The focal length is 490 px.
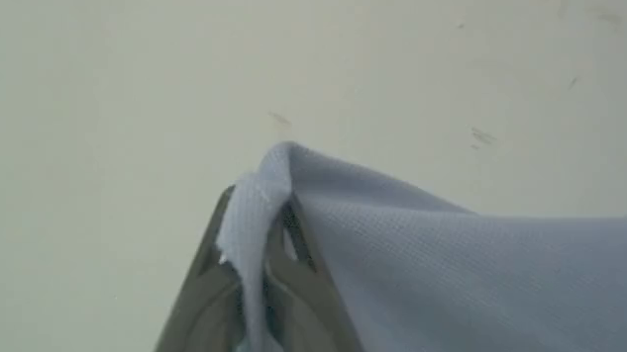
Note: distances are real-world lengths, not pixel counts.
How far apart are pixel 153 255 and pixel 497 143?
21.7cm

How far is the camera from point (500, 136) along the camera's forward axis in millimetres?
301

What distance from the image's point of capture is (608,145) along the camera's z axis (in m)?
0.310

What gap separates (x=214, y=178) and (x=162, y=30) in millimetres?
97

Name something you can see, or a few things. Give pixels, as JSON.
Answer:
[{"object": "garment", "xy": [581, 339]}]

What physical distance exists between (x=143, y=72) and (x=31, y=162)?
0.276ft

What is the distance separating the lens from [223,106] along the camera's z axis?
0.287 meters

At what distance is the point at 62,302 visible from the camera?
0.904 feet

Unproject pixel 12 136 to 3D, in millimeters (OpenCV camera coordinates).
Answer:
(-176, -23, 268)

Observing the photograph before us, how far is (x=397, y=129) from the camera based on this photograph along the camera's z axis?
29.6 cm

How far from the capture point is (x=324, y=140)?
0.944 feet

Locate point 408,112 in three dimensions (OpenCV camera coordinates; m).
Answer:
(0.057, -0.039, 0.298)

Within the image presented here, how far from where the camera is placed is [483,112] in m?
0.300

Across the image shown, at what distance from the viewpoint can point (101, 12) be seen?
28.5 centimetres

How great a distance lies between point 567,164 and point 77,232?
29.7cm
